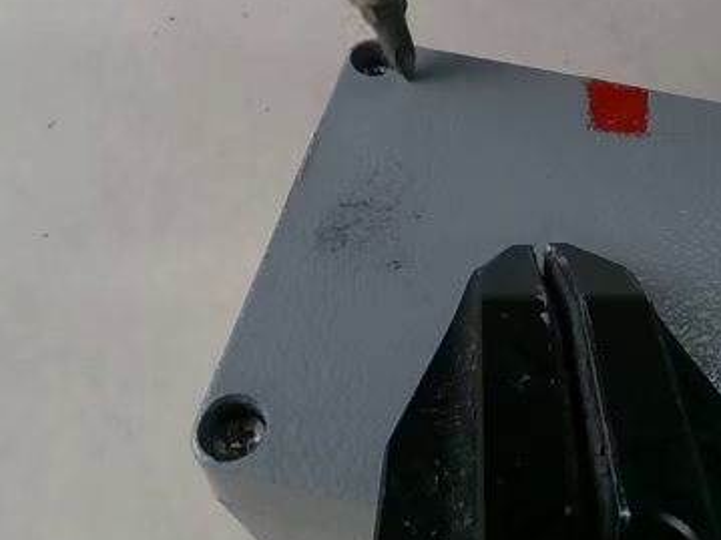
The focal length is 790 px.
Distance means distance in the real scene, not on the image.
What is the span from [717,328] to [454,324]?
0.035 m

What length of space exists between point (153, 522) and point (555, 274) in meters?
0.091

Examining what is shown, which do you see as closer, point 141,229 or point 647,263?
point 647,263

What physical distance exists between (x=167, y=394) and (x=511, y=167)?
84 millimetres

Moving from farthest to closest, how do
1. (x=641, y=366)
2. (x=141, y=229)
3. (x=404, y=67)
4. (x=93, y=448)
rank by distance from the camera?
(x=141, y=229)
(x=93, y=448)
(x=404, y=67)
(x=641, y=366)

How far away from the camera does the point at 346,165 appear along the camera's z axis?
11.6 centimetres

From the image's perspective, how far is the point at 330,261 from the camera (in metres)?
0.108

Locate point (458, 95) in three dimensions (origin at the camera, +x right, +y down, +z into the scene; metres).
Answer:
(0.015, -0.027, 0.122)

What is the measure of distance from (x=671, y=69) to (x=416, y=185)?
0.118 metres

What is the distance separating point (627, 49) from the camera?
20.0cm

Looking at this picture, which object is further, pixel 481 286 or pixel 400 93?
pixel 400 93

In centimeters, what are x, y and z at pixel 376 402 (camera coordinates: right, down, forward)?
(0.2, 1.6, 9.7)

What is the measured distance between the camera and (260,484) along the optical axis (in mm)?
95

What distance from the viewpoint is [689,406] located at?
6.9cm

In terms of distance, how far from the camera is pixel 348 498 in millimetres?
92

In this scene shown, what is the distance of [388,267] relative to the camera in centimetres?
10.7

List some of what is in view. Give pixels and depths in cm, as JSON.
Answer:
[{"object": "lid", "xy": [424, 231], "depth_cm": 11.0}]

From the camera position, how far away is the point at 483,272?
97 mm
